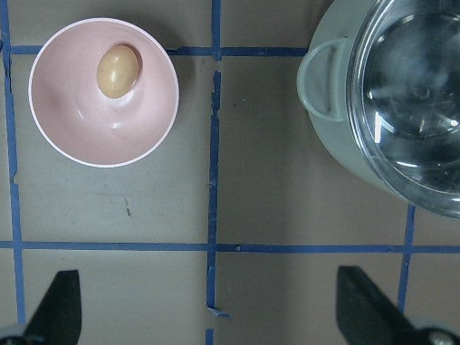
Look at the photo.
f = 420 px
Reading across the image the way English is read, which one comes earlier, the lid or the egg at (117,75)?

the egg

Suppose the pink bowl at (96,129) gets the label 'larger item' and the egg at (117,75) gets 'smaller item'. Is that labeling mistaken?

no

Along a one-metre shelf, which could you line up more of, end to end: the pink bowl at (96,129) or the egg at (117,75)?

the egg

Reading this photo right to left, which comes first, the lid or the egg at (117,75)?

the lid

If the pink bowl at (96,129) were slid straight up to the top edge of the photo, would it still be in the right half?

no

